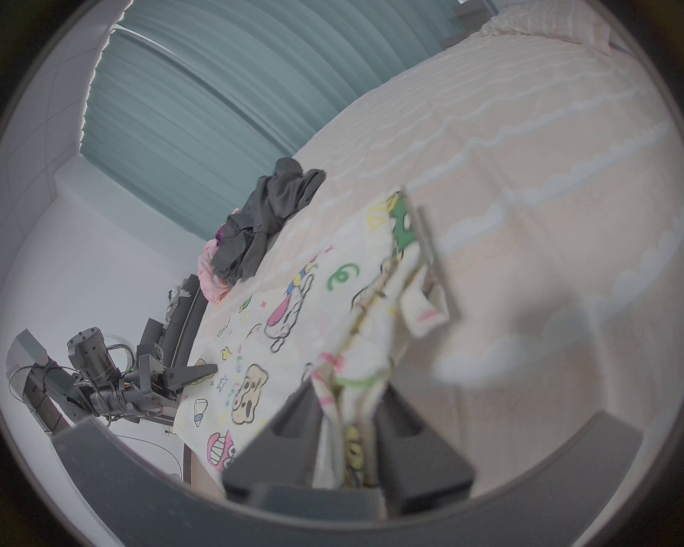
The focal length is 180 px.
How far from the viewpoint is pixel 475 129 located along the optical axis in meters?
0.13

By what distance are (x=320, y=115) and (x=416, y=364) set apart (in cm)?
155.2

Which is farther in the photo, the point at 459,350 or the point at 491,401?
the point at 459,350

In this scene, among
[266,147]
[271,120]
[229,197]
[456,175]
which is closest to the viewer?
[456,175]

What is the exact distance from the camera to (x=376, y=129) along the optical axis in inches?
12.35

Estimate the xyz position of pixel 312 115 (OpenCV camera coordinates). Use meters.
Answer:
(-0.208, -1.138, 1.070)

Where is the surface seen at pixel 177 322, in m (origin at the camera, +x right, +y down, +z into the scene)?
(-1.689, 0.504, 1.469)

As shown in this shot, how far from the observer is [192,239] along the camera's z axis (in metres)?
1.80

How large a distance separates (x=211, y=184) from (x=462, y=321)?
2.05 meters

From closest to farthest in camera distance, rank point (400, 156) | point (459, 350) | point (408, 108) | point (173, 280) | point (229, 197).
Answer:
1. point (459, 350)
2. point (400, 156)
3. point (408, 108)
4. point (229, 197)
5. point (173, 280)

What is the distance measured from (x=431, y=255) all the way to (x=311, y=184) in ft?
0.98

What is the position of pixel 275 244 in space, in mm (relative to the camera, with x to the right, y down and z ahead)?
(-128, -56, 342)

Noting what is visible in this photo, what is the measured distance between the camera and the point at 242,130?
1.09 metres

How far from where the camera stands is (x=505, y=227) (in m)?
0.08

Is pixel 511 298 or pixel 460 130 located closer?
pixel 511 298

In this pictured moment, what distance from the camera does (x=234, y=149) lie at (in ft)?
3.92

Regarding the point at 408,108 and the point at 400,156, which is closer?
the point at 400,156

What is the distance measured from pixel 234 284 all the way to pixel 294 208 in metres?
0.26

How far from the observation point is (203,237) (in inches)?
75.08

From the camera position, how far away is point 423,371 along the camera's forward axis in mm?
84

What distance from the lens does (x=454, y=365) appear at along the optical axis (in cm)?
7.5

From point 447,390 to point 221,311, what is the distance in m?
0.51
